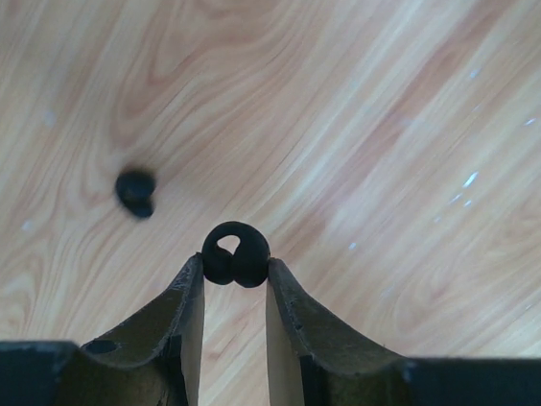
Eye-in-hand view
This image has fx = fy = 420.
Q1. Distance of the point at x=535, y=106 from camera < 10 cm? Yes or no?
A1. no

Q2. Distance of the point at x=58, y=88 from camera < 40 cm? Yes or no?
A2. yes

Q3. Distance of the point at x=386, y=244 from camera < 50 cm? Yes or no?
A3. yes

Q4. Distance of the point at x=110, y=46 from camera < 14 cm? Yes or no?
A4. no

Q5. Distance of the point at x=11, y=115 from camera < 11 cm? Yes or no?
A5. no

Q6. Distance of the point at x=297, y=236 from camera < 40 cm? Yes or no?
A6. yes

